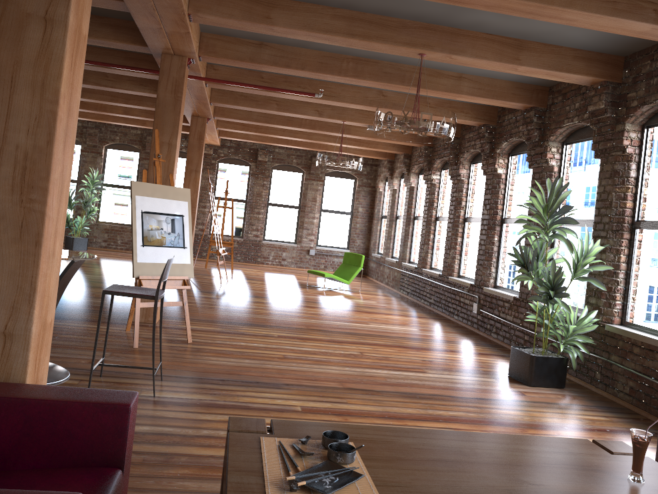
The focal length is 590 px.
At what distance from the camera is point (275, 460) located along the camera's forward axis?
2033 millimetres

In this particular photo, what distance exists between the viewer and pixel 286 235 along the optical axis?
16392mm

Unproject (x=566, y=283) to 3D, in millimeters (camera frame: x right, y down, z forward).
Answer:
(2795, 425, 6998)

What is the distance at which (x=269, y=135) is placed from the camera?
12.8 meters

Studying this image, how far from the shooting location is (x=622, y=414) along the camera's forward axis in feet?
17.2

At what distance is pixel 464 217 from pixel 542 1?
621cm

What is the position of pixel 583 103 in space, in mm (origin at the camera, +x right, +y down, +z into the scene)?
(2864, -1620, 6596)

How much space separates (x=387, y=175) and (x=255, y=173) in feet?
11.9

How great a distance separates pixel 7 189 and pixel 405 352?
204 inches

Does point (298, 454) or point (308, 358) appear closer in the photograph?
point (298, 454)

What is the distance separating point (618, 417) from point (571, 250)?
153 cm

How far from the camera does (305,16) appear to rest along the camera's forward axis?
17.7 feet

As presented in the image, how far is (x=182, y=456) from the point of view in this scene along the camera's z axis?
3312 mm

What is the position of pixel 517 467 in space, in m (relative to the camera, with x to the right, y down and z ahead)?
(0.70, 0.81, 2.23)

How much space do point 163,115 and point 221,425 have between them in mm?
4045

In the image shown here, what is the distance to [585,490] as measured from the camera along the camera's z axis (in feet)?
6.85

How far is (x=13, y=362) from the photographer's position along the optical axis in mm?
2421

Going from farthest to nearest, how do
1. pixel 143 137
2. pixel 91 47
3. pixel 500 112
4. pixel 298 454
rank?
pixel 143 137
pixel 500 112
pixel 91 47
pixel 298 454

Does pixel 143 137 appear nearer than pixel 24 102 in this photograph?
No

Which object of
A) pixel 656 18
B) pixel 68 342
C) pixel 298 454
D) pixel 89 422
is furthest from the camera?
pixel 68 342

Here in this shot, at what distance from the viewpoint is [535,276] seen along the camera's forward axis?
19.7ft

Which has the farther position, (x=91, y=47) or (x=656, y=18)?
(x=91, y=47)

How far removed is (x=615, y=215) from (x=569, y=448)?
4112 millimetres
